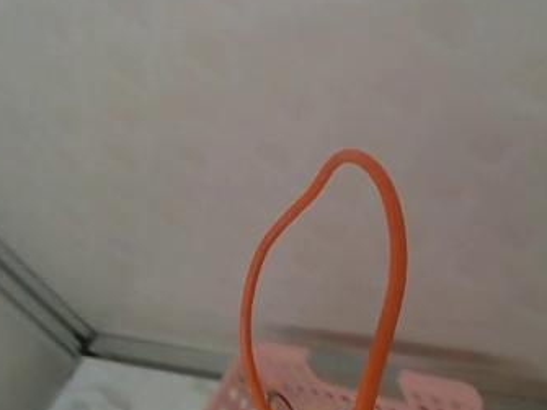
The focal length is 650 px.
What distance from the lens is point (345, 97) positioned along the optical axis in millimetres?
321

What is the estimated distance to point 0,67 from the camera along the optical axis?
17.26 inches

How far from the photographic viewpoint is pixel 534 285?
1.225 ft

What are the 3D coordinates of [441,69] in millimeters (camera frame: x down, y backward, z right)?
(-61, -282, 75)

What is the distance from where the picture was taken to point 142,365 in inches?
27.80

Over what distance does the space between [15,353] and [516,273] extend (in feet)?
1.929

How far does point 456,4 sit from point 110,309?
1.863 feet

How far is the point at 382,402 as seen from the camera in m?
0.472

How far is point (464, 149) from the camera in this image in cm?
31.3

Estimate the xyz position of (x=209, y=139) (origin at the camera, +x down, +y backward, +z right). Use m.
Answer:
(-0.040, -0.397, -0.038)

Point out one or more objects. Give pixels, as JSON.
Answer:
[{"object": "red-orange cable", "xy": [397, 240]}]

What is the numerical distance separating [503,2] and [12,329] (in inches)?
26.30

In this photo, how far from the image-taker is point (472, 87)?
0.925 ft

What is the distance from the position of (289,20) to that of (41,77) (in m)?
0.200

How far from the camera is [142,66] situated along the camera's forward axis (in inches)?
14.59

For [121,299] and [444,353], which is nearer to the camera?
[444,353]

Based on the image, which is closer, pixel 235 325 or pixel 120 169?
pixel 120 169

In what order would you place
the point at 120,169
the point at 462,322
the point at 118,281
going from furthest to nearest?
the point at 118,281 → the point at 120,169 → the point at 462,322
